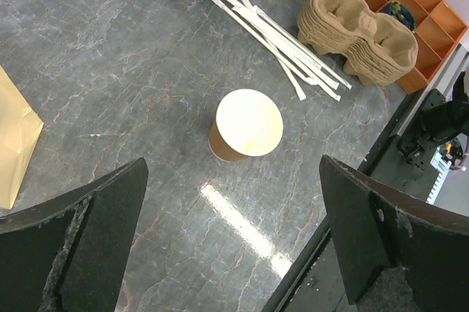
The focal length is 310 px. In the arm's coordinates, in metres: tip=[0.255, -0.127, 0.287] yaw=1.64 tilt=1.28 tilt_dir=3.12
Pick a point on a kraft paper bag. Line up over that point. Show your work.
Kraft paper bag: pixel (12, 127)
Going straight down, the gripper lands at: (172, 217)
Gap right in the picture: about -0.173 m
Gap up in the picture: about 0.074 m
Picture right, in the arm's axes = (cos(yaw), sin(yaw)) = (cos(1.64), sin(1.64)) = (-0.069, 0.998)
Picture up, in the arm's axes = (-sin(yaw), cos(yaw)) = (-0.998, -0.069)
Move = gap right * picture right + gap up * picture up = -0.173 * (-0.069, 0.998) + 0.074 * (-0.998, -0.069) = (-0.062, -0.178) m
Target = tip + move = (0.255, -0.127) + (-0.062, -0.178) = (0.193, -0.305) m
Length of the move = sqrt((-0.062)^2 + (-0.178)^2) = 0.188 m
Lined up to begin with (within 0.02 m)? 0.188 >= 0.02, so no
